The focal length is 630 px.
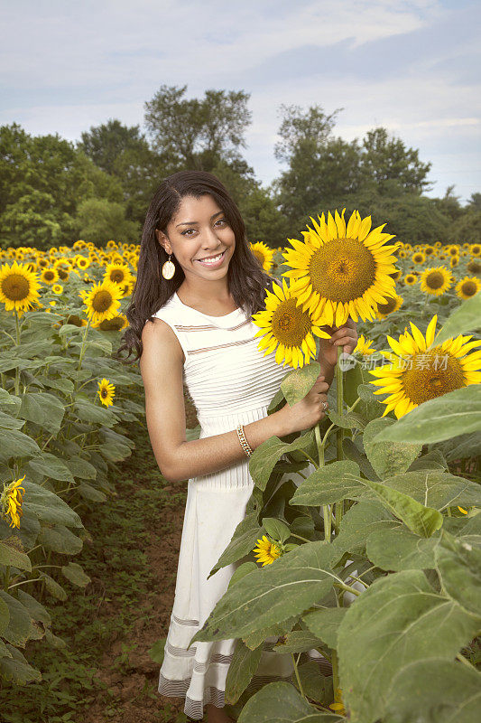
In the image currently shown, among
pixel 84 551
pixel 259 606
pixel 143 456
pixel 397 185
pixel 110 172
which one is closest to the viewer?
pixel 259 606

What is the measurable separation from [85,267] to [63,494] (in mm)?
4664

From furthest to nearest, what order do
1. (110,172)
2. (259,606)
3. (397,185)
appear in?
(110,172), (397,185), (259,606)

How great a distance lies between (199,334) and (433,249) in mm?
8853

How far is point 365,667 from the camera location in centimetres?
51

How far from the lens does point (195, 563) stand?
2.15 metres

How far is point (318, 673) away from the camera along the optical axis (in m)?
1.37

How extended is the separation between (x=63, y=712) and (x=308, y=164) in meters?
37.0

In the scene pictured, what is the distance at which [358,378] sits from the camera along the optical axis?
1.35m

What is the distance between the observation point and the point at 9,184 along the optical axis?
109 feet

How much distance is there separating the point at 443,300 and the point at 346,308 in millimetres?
4656

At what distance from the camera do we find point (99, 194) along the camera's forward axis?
41.0 m

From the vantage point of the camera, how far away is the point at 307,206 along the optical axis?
111 feet

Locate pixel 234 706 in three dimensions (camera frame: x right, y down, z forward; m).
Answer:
(-0.02, 1.07, 1.96)

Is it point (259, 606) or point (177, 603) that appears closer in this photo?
point (259, 606)

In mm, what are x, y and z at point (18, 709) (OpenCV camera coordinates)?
(-835, 1308, 2369)

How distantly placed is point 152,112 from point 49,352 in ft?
156

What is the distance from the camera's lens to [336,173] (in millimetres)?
35219

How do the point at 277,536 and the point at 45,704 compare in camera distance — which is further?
the point at 45,704

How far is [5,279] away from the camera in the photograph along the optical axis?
12.4 ft

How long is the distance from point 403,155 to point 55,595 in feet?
125

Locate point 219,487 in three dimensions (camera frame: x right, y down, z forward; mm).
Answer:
(-68, 410, 2051)
